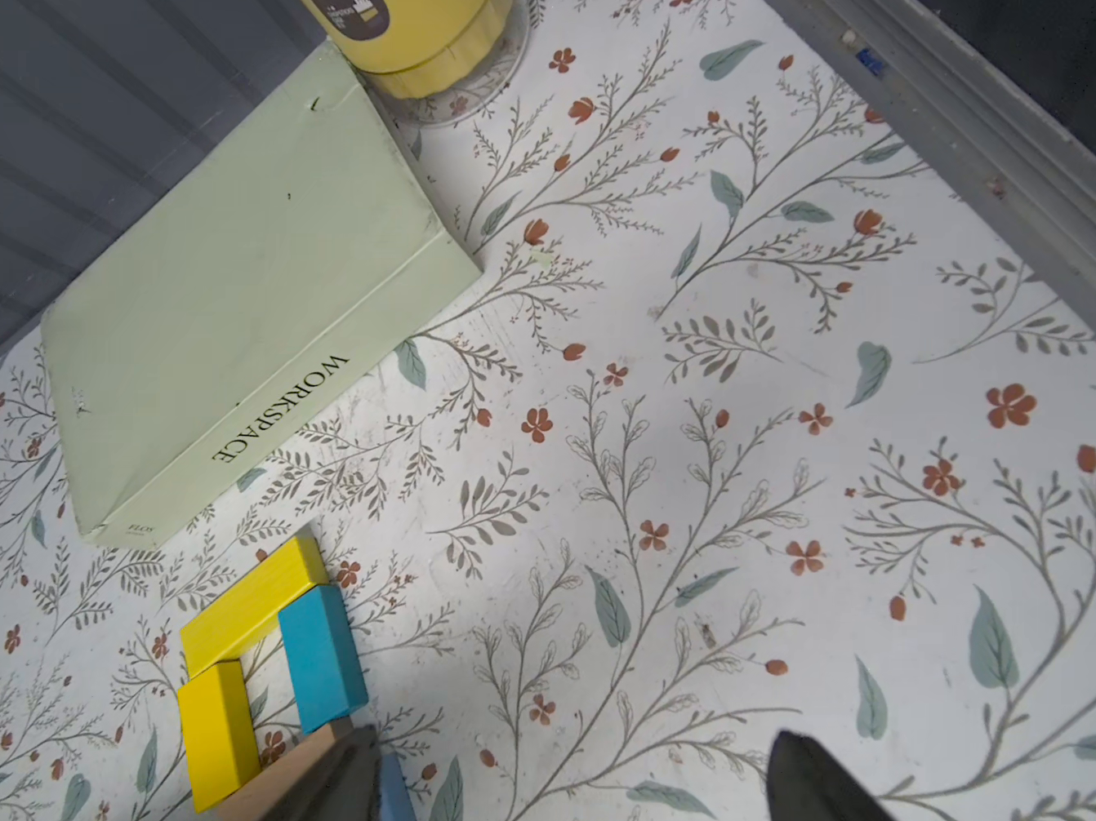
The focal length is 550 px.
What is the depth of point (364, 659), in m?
0.282
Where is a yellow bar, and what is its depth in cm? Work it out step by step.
Pixel: (237, 619)
Edges: (187, 661), (319, 553)
Span in the image = √((319 - 187)² + (661 - 553)²) = 171 px
Real span ≈ 9.4 cm
Distance from the camera = focal length · real span / span in the image = 550 · 9.4 / 171 = 30.2 cm
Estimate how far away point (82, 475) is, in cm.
32.8
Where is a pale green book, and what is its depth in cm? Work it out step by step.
Pixel: (291, 259)
Edges: (62, 447), (404, 158)
Span in the image = √((404 - 62)² + (447 - 158)²) = 448 px
Real span ≈ 27.0 cm
Distance from the camera = focal length · real span / span in the image = 550 · 27.0 / 448 = 33.1 cm
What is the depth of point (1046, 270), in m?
0.219
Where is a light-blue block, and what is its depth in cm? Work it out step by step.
Pixel: (313, 619)
Edges: (289, 665), (355, 649)
Span in the image = √((355 - 289)² + (665 - 649)²) = 68 px
Real span ≈ 3.5 cm
Distance from the camera = focal length · real span / span in the image = 550 · 3.5 / 68 = 28.3 cm
